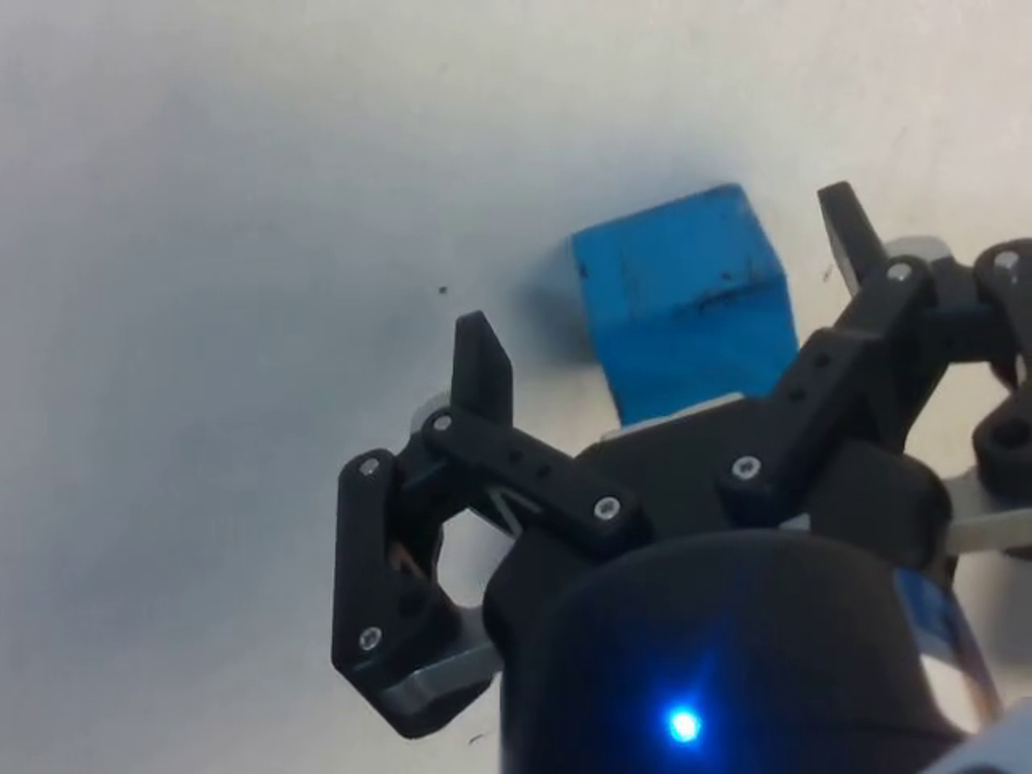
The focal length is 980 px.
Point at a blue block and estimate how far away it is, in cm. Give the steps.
Location: (686, 297)
Endpoints: (587, 327), (784, 278)
Size in the image = √((784 − 587)² + (327 − 278)²) = 203 px
Actual size ≈ 4.9 cm
Depth = focal length × actual size / size in the image = 980 × 4.9 / 203 = 23.7 cm
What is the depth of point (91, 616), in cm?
36.4
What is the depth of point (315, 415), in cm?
31.5
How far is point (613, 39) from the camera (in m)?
0.249
